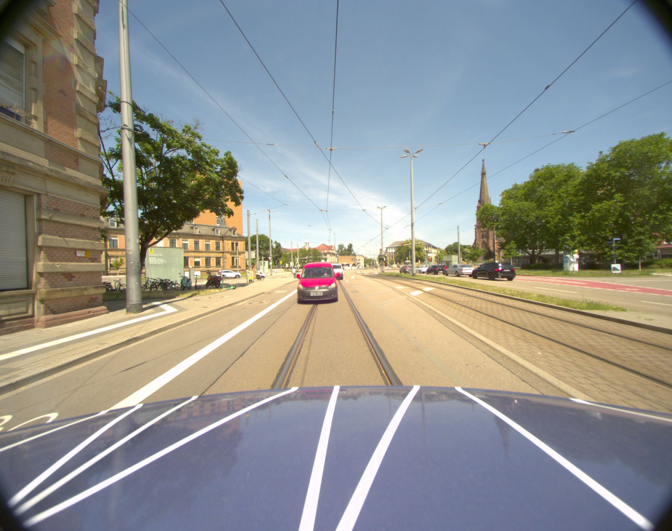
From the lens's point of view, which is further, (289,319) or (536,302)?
(536,302)

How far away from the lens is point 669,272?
93.3 ft

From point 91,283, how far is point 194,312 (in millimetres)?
2958

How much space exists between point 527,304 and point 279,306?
979 cm

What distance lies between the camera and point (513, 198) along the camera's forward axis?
56.6 meters

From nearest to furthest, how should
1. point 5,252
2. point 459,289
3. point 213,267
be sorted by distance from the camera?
1. point 5,252
2. point 459,289
3. point 213,267

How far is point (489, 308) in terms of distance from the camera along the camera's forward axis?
8.31 metres

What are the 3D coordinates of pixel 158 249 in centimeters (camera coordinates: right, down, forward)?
(-1900, -201, 2509)

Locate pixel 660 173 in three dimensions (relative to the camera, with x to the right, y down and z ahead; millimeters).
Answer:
(42029, -12363, 30708)

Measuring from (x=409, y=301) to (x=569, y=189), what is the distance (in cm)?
4972

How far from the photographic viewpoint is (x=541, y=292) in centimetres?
1342

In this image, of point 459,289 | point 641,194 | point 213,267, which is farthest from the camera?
point 213,267

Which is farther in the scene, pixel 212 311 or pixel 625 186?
pixel 625 186

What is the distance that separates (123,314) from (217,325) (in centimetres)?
386

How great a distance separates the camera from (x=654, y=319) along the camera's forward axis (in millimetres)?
6710

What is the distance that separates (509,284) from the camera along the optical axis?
18.1 metres

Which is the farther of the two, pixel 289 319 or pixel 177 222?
pixel 177 222

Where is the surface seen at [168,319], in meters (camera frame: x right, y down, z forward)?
(-5.46, 1.65, 7.63)

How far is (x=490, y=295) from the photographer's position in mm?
11122

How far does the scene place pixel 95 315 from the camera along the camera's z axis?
23.6 ft

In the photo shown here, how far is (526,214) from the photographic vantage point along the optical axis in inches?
1693

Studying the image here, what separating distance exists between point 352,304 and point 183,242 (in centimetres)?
6283

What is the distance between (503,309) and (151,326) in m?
11.3
